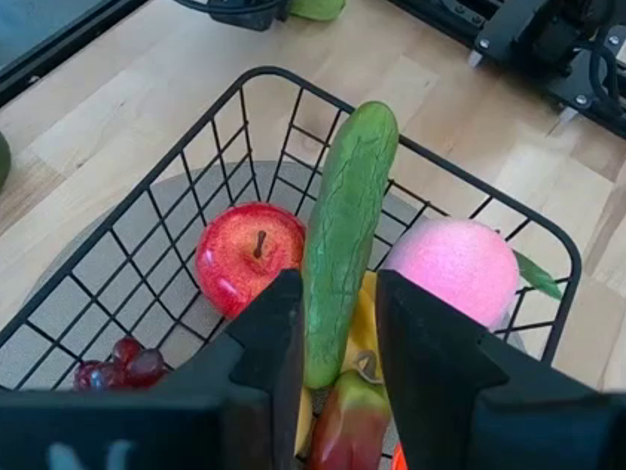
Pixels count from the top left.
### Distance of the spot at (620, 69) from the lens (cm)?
51 centimeters

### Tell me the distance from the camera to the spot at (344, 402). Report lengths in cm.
27 centimeters

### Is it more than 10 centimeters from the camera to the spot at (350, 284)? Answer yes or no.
Yes

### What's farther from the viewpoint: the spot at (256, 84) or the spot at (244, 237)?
The spot at (256, 84)

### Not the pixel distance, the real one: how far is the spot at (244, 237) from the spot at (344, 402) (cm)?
11 centimeters

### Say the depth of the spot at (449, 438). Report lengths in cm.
7 centimeters

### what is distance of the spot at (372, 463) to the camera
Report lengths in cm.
27 centimeters

